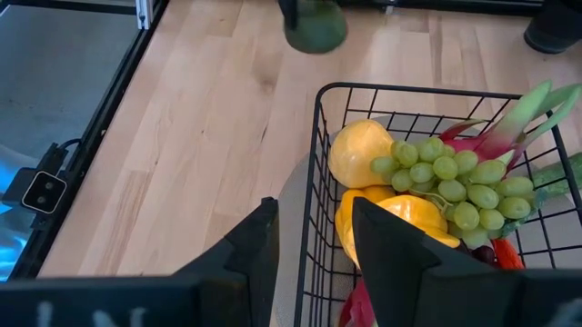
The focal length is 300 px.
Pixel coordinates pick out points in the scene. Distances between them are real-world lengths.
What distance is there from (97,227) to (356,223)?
0.377 metres

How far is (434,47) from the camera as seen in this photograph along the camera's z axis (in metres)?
0.488

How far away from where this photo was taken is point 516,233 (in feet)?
1.110

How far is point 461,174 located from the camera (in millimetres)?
244

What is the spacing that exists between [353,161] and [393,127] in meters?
0.149

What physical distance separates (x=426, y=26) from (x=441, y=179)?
1.245 ft

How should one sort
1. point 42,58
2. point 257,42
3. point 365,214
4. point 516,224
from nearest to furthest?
1. point 365,214
2. point 516,224
3. point 257,42
4. point 42,58

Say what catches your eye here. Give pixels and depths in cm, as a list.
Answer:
- black frame rail (116, 89): 45.9 cm
- lemon (361, 151): 29.4 cm

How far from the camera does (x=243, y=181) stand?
387 mm

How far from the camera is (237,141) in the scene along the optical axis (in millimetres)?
414

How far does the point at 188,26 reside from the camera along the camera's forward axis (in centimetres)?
52.3

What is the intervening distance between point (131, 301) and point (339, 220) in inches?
11.85

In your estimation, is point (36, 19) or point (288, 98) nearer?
point (288, 98)

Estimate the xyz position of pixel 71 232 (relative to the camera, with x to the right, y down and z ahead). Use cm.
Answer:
(-27.2, 8.8, 36.5)

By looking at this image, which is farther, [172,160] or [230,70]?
[230,70]

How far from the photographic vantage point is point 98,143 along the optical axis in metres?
0.424

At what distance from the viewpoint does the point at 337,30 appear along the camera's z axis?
29.8cm

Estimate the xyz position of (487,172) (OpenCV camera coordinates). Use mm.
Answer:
(162, 8, 235)
